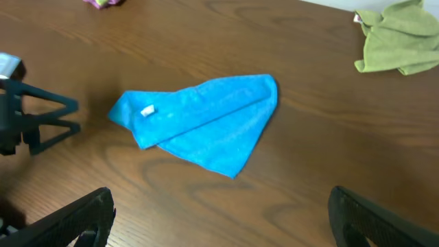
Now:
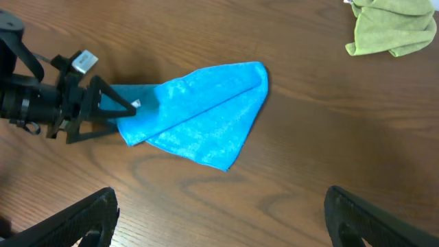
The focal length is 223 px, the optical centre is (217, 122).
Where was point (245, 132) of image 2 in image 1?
[253, 141]
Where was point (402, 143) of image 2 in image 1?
[410, 160]
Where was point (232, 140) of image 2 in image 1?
[241, 149]
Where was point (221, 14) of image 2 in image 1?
[234, 29]
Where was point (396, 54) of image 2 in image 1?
[406, 72]
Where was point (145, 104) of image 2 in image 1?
[158, 110]
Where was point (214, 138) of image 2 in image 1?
[223, 145]
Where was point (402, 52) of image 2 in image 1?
[411, 71]
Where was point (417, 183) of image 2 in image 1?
[426, 201]
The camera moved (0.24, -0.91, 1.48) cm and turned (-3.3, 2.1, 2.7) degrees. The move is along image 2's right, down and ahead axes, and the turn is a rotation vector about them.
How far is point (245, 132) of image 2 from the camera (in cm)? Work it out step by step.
Match in image 1: (253, 141)
Lens distortion: small
Without the rotation = (253, 141) rotated by (3.3, -2.1, -2.7) degrees = (245, 127)
Parallax in y = 127 - 132 = -5 px, too small to triangulate
Estimated depth ≈ 40.4 cm
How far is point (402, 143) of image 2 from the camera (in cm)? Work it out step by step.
Match in image 1: (410, 160)
Lens distortion: small
Without the rotation = (410, 160) rotated by (3.3, -2.1, -2.7) degrees = (396, 137)
Parallax in x = 396 - 402 = -6 px, too small to triangulate
Estimated depth ≈ 39.5 cm
